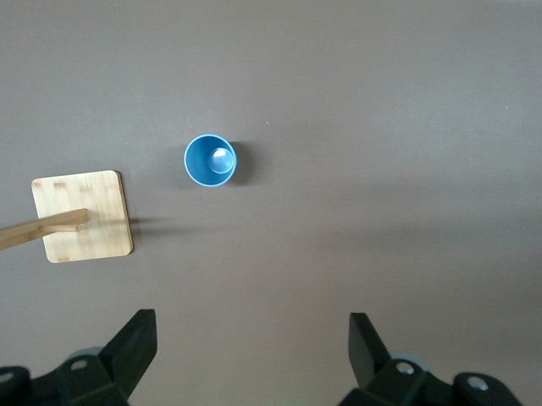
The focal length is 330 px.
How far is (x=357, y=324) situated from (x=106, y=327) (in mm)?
657

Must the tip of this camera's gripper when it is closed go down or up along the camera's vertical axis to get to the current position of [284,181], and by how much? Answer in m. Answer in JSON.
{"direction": "up", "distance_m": 0.109}

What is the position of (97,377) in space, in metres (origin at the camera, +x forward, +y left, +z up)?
(0.097, 0.053, -0.051)

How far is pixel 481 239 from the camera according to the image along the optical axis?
62.2 centimetres

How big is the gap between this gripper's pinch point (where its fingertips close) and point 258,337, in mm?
525

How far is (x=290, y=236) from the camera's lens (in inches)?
24.45

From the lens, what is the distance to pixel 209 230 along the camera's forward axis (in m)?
0.620

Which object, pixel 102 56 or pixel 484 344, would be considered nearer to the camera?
pixel 102 56

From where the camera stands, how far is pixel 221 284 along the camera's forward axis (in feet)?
2.082

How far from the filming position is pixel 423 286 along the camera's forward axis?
0.635m

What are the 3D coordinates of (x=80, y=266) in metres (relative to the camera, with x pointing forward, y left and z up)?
(0.630, 0.374, -0.117)

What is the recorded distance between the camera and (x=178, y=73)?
58.0cm

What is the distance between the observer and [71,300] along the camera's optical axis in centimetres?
64.0

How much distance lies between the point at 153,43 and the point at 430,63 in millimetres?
490

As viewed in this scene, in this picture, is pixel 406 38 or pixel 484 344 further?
pixel 484 344

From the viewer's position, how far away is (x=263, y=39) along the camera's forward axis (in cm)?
57.2

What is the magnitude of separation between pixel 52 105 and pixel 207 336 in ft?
1.708

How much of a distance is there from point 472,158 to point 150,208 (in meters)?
0.606

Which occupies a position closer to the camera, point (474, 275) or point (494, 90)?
point (494, 90)

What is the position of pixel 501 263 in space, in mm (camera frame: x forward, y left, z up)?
(629, -441, -110)

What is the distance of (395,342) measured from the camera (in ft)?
2.137

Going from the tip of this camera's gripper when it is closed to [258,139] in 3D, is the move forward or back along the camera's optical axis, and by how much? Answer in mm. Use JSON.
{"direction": "forward", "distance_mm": 432}

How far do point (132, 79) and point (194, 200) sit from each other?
241 millimetres

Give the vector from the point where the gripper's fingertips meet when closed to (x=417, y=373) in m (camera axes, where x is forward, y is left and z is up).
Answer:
(-0.062, -0.055, 0.010)

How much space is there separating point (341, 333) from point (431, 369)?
0.201 m
